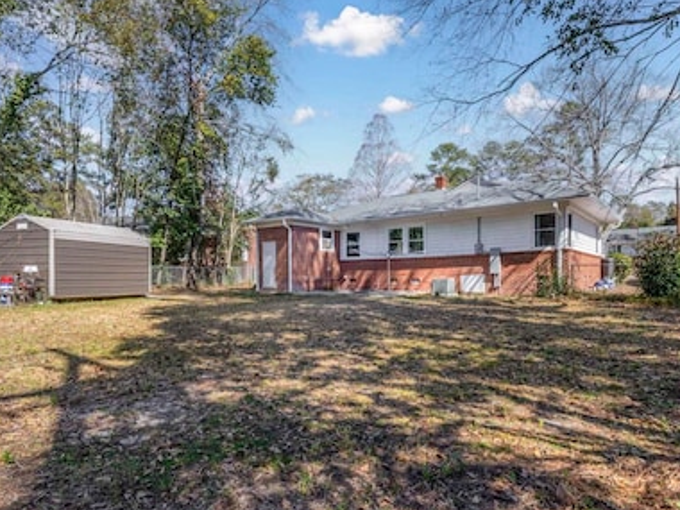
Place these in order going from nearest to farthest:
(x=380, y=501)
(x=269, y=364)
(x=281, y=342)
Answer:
1. (x=380, y=501)
2. (x=269, y=364)
3. (x=281, y=342)

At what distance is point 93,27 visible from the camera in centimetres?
1806

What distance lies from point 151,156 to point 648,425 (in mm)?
22355

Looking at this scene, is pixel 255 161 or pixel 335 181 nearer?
pixel 255 161

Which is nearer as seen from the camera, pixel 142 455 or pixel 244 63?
pixel 142 455

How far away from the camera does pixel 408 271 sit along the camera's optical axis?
16.6 m

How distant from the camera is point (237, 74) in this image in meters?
19.9

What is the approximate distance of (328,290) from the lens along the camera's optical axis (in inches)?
704

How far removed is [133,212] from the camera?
24.4 m

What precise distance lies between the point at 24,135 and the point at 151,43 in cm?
601

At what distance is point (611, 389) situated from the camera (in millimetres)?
4368

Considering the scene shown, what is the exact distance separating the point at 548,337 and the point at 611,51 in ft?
12.6

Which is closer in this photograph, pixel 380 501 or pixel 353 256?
pixel 380 501

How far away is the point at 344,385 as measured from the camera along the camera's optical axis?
15.4ft

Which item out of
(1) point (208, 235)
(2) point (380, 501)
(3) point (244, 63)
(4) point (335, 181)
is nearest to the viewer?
(2) point (380, 501)

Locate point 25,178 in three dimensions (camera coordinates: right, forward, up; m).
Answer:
(-12.16, 18.33, 2.92)

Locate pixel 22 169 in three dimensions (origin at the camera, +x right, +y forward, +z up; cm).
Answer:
(-1206, 1801, 320)

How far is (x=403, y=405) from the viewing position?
13.3 ft

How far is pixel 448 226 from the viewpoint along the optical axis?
15918mm

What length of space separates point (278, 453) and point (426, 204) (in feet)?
47.3

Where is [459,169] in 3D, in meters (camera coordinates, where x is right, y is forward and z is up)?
(9.55, 38.24, 6.77)

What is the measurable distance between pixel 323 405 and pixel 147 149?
20657 mm

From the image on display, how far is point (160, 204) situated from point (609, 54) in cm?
2022
